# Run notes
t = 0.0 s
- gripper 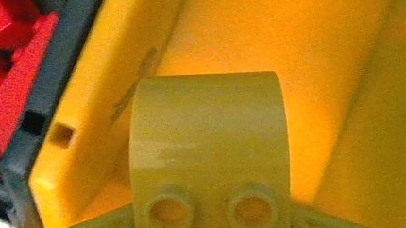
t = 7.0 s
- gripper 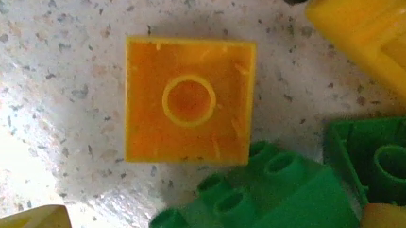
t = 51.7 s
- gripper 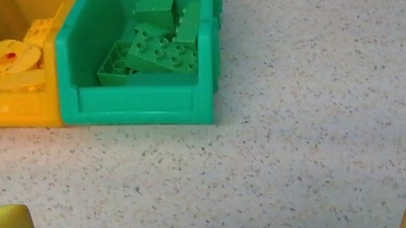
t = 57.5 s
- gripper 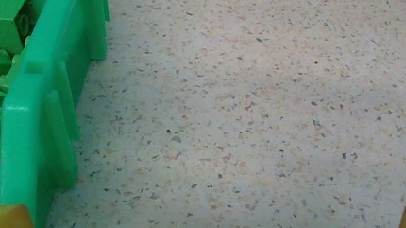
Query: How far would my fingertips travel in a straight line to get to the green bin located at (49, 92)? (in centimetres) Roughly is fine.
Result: 7cm
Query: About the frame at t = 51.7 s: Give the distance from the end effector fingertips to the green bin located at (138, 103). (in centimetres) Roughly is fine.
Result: 20cm
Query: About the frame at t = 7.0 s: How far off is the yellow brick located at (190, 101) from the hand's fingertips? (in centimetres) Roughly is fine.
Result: 3cm
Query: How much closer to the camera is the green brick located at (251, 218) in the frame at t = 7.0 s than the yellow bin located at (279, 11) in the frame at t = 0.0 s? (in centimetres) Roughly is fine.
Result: 10cm
